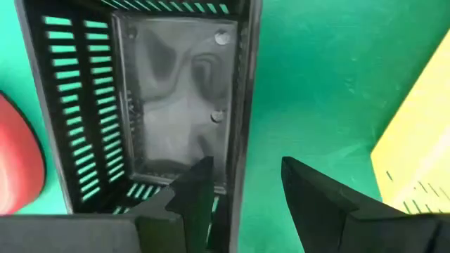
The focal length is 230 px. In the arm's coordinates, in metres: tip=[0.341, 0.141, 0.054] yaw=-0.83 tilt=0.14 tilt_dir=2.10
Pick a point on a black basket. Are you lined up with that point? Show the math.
Black basket: pixel (140, 105)
Where the gripper would land: (252, 128)
Offset right in the picture: about -0.086 m
Offset up in the picture: about 0.015 m
Picture right, in the arm's axes = (cos(yaw), sin(yaw)) = (cos(-0.83), sin(-0.83)) = (0.675, -0.738)
Picture up, in the arm's axes = (-sin(yaw), cos(yaw)) = (0.738, 0.675)
Move = offset right * picture right + offset up * picture up = -0.086 * (0.675, -0.738) + 0.015 * (0.738, 0.675) = (-0.047, 0.074) m
Goal = tip + move = (0.341, 0.141) + (-0.047, 0.074) = (0.294, 0.215) m
Distance to move = sqrt((-0.047)^2 + 0.074^2) = 0.088 m
Lined up (within 0.02 m)? 0.088 >= 0.02, so no
